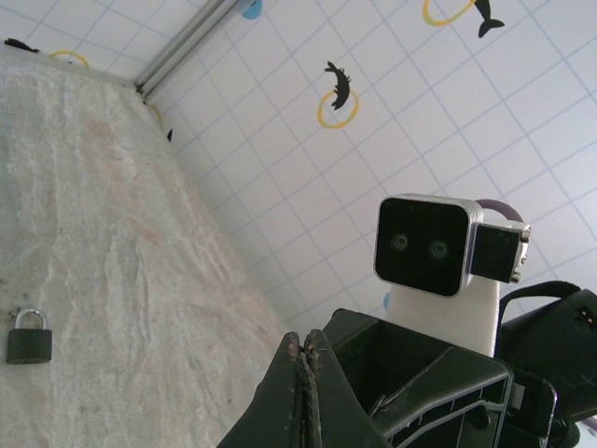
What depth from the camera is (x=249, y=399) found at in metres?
0.51

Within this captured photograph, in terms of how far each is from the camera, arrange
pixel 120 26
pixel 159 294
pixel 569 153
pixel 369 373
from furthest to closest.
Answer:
pixel 120 26 → pixel 569 153 → pixel 159 294 → pixel 369 373

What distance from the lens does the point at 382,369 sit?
0.16 m

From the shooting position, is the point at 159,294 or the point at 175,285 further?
the point at 175,285

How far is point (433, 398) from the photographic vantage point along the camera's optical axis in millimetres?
108

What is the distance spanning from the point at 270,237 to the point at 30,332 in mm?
471

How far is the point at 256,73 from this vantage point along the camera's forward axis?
70.8cm

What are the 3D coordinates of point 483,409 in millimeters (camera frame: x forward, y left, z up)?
(126, -65, -64)

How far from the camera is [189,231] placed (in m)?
0.61

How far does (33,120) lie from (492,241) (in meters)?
0.54

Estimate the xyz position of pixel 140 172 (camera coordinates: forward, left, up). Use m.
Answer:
(0.586, 0.253, 0.086)

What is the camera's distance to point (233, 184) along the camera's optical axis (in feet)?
2.48

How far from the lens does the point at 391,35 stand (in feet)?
2.05

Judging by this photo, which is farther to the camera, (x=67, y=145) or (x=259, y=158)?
(x=259, y=158)

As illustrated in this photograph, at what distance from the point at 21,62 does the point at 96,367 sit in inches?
17.26

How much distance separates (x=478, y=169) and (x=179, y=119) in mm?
596

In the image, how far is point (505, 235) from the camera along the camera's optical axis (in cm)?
14.9
